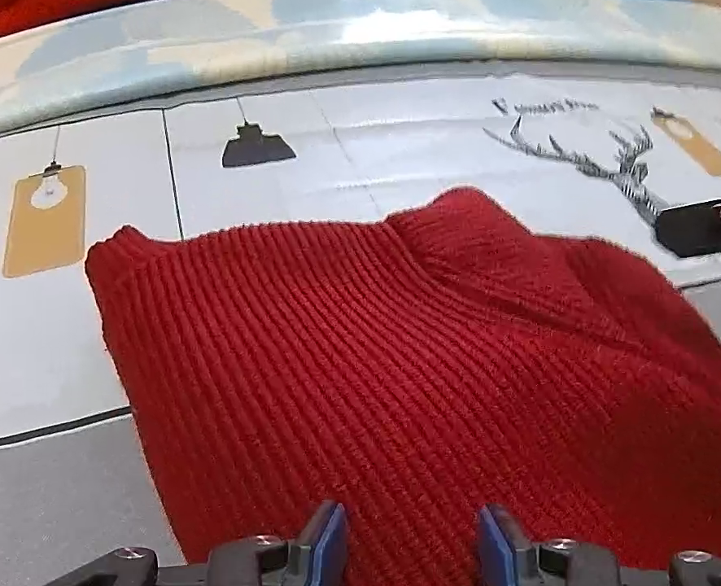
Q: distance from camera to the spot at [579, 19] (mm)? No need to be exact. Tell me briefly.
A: The spot at [579, 19] sits about 796 mm away.
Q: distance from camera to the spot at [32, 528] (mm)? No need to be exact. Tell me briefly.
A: The spot at [32, 528] sits about 251 mm away.
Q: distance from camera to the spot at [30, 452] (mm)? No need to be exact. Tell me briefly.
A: The spot at [30, 452] sits about 280 mm away.
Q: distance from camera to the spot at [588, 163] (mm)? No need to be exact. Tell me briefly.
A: The spot at [588, 163] sits about 512 mm away.
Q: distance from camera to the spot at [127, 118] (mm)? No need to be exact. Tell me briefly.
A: The spot at [127, 118] sits about 511 mm away.
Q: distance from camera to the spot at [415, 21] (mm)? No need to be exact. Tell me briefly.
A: The spot at [415, 21] sits about 692 mm away.
